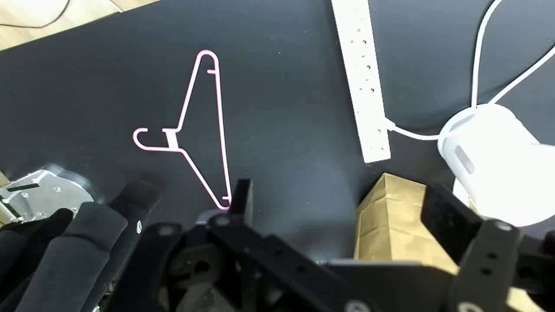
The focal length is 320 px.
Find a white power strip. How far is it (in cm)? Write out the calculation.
Location: (364, 82)
Edges: (347, 82), (379, 75)
Apparent size = sqrt((379 - 347)**2 + (82 - 75)**2) = 33 px
True size ~ 5.3 cm
Depth = focal length * true size / apparent size = 320 * 5.3 / 33 = 51.4 cm
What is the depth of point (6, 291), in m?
0.47
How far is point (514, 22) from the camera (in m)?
0.50
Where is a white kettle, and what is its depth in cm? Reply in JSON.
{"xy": [494, 173], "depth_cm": 47.9}
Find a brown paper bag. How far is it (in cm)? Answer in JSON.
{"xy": [390, 217], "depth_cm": 58.4}
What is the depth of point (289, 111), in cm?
62.0
